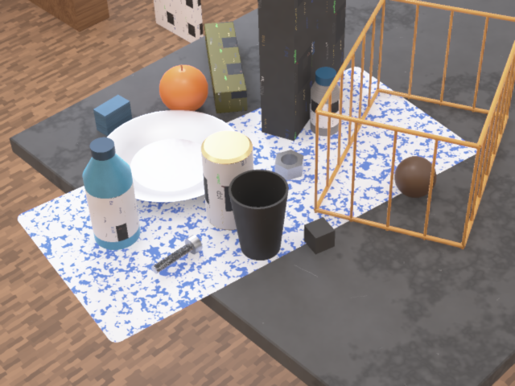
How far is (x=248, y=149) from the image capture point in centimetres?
119.5

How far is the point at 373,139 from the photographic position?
1399mm

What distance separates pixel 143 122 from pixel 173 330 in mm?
779

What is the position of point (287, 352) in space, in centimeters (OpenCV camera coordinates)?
(3.5, 18.6, 110.7)

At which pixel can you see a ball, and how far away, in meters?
(414, 176), 1.263 meters

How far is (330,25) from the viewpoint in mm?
1407

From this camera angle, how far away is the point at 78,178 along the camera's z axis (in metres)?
1.352

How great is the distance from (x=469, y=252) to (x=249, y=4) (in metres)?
2.029

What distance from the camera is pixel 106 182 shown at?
1170mm

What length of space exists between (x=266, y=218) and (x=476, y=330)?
0.927 feet

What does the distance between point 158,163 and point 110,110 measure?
0.384ft

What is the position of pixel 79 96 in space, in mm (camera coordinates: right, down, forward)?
(-513, -277, 2743)

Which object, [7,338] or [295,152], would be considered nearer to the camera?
[295,152]

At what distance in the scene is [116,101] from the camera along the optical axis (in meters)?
1.422

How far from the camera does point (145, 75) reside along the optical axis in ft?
5.048

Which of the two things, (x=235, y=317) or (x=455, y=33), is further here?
(x=455, y=33)

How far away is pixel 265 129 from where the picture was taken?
1411 mm
